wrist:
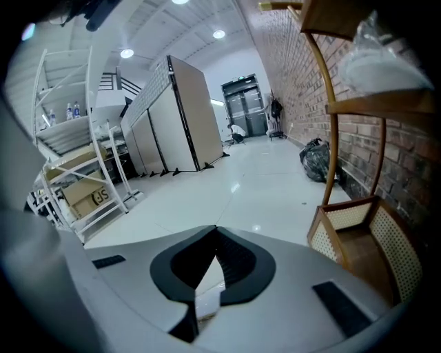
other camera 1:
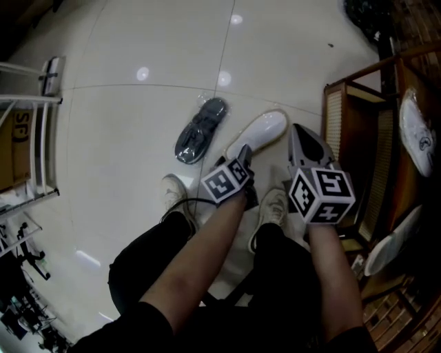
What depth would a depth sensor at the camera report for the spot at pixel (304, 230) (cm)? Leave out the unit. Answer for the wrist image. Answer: 33.9
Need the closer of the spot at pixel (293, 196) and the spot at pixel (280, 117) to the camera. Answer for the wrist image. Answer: spot at pixel (293, 196)
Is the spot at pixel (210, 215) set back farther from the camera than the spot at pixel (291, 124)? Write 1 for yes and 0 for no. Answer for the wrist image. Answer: 0
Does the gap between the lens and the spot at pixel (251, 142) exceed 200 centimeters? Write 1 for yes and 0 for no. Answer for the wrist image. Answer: 1
